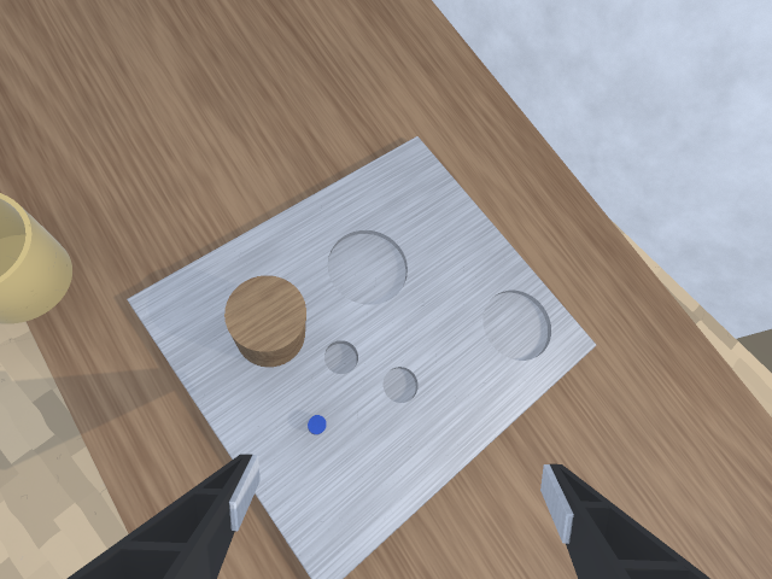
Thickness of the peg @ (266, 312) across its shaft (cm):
3.8
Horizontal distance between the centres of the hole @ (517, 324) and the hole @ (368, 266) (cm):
9.8
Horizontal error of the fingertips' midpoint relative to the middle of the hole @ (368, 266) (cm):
11.4
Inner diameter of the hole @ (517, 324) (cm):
4.5
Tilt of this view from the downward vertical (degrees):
22
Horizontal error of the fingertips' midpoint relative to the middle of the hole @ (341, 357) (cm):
5.8
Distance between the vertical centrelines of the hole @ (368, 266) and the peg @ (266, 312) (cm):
7.0
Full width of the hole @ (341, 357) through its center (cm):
1.9
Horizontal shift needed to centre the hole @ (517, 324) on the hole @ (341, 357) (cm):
11.0
